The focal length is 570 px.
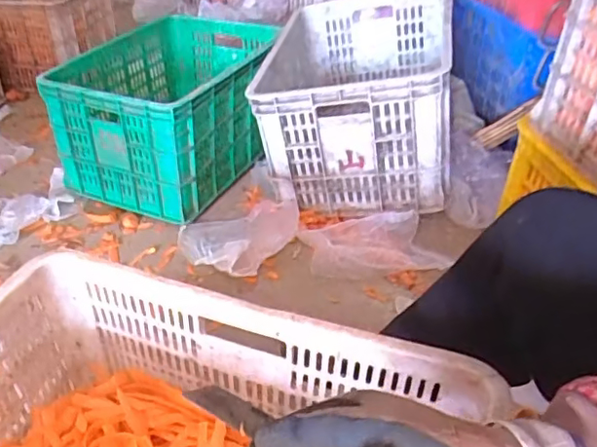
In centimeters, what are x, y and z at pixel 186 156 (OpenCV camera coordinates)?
(-21.6, -12.7, 108.9)

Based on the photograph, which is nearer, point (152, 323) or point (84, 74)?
point (152, 323)

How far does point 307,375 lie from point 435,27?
1045mm

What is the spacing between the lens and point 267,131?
1.090m

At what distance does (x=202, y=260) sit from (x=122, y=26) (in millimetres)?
1755

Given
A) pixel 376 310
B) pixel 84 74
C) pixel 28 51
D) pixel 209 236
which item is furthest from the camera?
pixel 28 51

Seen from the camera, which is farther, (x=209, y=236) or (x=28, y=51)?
(x=28, y=51)

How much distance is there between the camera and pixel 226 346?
629 millimetres

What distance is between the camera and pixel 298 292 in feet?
3.341

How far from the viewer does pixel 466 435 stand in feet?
0.937

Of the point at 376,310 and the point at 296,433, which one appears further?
the point at 376,310

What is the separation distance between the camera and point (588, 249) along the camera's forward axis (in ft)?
1.575

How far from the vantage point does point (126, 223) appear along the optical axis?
3.778 feet

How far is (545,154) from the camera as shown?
871 mm

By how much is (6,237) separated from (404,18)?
1.009 metres

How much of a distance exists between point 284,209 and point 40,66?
98.7 centimetres

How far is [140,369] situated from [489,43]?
3.567 feet

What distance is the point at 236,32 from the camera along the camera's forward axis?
4.677 ft

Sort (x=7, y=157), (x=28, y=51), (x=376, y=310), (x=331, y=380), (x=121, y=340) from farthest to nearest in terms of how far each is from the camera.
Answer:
(x=28, y=51) → (x=7, y=157) → (x=376, y=310) → (x=121, y=340) → (x=331, y=380)

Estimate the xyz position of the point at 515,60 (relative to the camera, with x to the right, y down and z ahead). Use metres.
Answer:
(0.450, -0.338, 1.312)

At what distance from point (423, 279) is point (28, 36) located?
1.355m

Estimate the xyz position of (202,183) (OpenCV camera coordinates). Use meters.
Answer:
(-0.202, -0.082, 1.182)

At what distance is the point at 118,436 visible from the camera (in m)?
0.612
